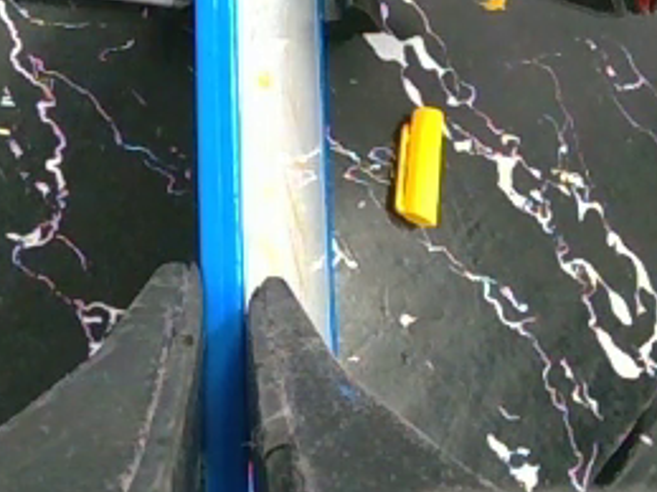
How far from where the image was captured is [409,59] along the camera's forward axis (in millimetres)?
405

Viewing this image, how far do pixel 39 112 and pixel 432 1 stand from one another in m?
0.161

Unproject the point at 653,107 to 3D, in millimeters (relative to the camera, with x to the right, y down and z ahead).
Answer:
(134, -58, 464)

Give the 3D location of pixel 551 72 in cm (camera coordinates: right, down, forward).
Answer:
(8.8, -6.9, 43.9)

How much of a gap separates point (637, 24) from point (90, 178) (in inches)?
9.92

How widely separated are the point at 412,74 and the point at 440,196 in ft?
0.151

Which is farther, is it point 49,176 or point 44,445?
point 49,176

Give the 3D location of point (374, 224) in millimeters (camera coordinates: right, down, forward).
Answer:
(15, -8, 389)

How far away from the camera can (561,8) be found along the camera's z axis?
446 mm

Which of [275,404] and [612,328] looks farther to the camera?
[612,328]

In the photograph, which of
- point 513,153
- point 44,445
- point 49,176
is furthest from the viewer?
point 513,153

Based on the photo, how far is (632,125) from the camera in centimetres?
45.7

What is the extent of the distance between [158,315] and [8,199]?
0.219 metres

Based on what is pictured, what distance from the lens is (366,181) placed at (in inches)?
15.33

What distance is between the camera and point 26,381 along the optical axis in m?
0.321

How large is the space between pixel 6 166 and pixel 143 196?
0.045m

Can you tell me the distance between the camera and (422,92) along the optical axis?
1.332ft

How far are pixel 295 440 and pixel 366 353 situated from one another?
29.4 centimetres

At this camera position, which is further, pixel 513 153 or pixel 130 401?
pixel 513 153

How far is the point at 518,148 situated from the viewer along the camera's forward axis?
1.395ft

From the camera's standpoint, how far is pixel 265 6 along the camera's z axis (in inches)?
7.43

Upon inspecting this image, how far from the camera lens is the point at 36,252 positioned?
327mm

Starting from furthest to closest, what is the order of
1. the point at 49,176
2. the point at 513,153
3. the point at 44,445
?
the point at 513,153
the point at 49,176
the point at 44,445
